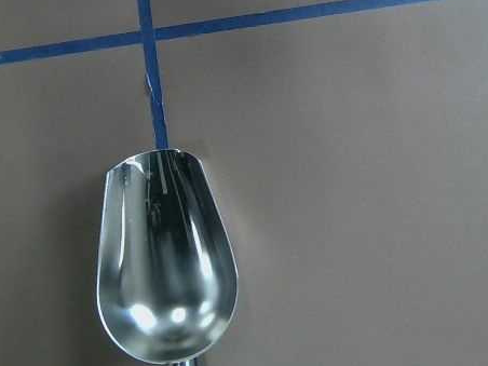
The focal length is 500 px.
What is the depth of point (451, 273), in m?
0.375
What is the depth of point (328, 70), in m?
0.383
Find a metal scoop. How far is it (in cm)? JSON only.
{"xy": [165, 260], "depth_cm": 35.4}
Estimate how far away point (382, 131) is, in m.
0.380
